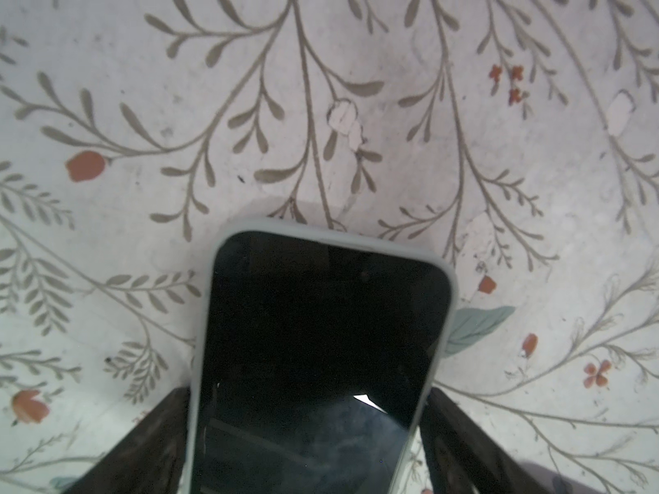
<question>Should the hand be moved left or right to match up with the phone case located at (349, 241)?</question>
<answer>Right</answer>
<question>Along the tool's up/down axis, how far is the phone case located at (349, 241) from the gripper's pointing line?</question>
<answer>5.2 centimetres up</answer>
